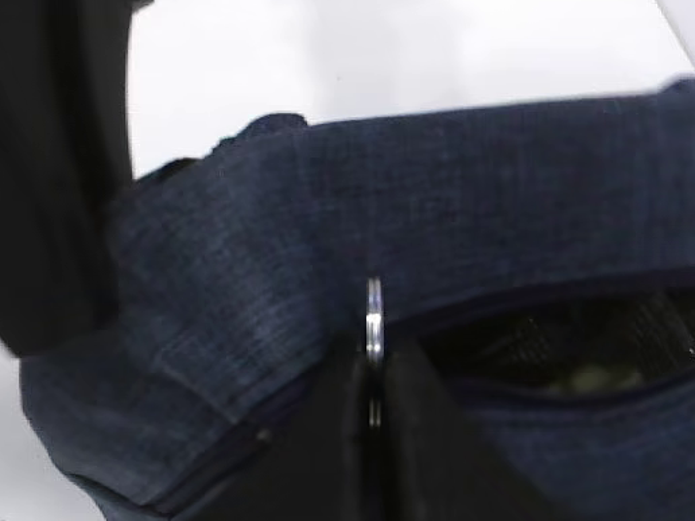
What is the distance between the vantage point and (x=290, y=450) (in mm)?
81

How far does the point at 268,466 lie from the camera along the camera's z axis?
0.078 m

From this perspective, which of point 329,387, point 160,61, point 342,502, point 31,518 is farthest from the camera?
point 160,61

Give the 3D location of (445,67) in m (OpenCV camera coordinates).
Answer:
(0.067, -0.132, 0.446)

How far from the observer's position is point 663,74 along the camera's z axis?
19.30 inches

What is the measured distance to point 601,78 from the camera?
18.66 inches

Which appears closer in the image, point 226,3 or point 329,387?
point 329,387

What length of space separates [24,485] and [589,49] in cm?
45.0

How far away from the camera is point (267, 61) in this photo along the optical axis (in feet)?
1.358

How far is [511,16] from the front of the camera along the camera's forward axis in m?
0.484

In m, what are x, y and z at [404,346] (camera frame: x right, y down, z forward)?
(0.010, 0.014, 0.110)

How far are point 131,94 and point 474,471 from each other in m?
0.355

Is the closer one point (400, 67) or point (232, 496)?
point (232, 496)

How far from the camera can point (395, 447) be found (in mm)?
85

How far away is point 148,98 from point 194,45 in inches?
2.00

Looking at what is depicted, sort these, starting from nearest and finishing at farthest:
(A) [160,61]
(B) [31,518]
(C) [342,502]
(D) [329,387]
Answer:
(C) [342,502]
(D) [329,387]
(B) [31,518]
(A) [160,61]

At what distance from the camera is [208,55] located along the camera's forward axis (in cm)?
40.6

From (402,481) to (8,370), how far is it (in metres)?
0.277

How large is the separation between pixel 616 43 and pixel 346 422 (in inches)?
19.44

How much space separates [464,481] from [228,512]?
0.025 meters

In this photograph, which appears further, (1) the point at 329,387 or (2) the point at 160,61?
(2) the point at 160,61

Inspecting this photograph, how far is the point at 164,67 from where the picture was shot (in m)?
0.394

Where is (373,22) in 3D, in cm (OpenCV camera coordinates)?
(1.8, -16.4, 45.0)
